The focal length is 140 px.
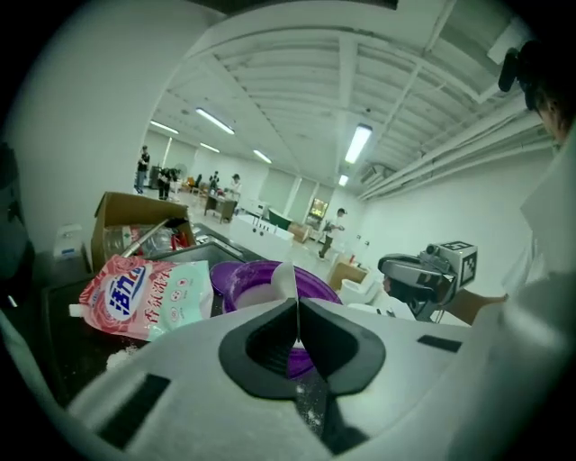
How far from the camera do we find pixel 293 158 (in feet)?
14.681

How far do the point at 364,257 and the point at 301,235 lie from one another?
2388mm

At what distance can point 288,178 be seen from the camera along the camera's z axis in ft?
17.120

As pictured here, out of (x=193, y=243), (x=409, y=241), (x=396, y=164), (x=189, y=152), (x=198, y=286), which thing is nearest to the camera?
(x=198, y=286)

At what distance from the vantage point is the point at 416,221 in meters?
1.782

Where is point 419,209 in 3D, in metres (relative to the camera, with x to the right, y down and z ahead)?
(2.116, -0.356, 1.777)

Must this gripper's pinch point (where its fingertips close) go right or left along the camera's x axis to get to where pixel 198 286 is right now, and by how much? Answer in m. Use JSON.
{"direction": "left", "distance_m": 0.187}

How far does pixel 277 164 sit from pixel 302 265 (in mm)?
3909

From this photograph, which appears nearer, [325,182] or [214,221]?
[214,221]

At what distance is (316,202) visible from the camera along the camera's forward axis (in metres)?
5.136

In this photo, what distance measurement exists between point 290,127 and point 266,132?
87.6cm

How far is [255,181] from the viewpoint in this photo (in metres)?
5.064

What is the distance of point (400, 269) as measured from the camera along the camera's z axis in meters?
0.168

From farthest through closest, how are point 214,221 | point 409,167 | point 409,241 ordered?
point 214,221, point 409,241, point 409,167

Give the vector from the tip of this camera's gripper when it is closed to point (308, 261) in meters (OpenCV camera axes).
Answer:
(0.410, 0.814, 3.614)

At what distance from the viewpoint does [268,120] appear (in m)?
2.442

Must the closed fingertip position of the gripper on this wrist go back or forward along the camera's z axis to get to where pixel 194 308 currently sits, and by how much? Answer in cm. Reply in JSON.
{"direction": "forward", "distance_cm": 6.2}

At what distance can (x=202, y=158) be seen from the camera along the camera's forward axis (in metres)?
4.716

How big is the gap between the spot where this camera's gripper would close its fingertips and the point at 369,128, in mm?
1947

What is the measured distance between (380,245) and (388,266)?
3196 millimetres

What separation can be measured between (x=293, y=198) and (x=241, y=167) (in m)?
2.465

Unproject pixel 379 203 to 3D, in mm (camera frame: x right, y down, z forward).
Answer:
(2713, -842, 3840)

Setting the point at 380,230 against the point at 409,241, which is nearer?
the point at 409,241

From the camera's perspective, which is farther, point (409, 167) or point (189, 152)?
point (189, 152)

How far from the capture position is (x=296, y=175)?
5.146m

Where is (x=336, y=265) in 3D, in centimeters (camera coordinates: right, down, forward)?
(87.1, 70.5, 265.1)

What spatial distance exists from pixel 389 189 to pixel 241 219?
12.445 feet
